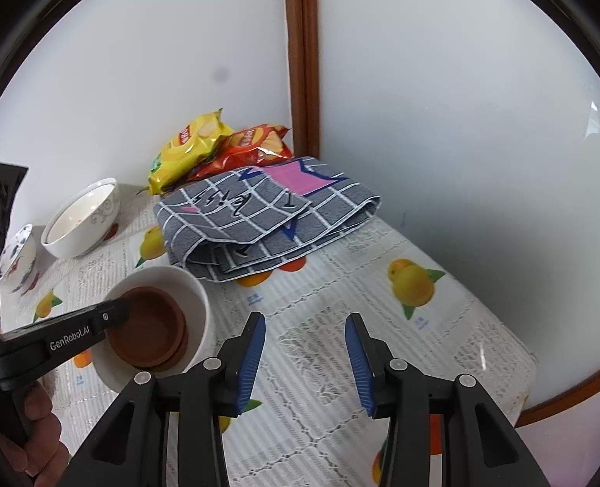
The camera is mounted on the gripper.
Identify the one closer to the camera: pixel column 330, row 324 or pixel column 393, row 128. Tell me briefly. That would be pixel column 330, row 324.
